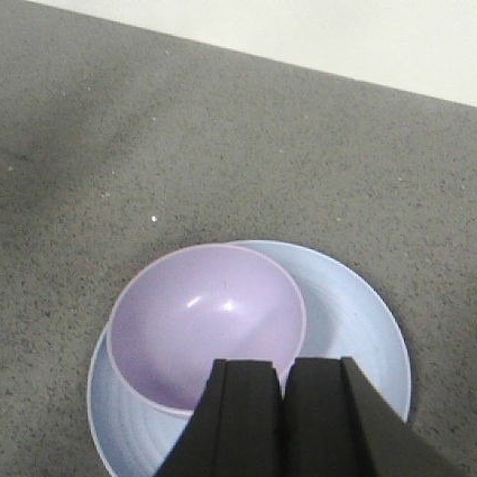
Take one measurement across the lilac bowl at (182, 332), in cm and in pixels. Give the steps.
True span ≈ 13.1 cm
Edges: (110, 357), (300, 292)
Span in the image = √((300 − 110)² + (357 − 292)²) = 201 px
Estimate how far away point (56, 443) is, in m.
0.38
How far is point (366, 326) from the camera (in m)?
0.42
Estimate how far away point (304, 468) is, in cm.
8.4
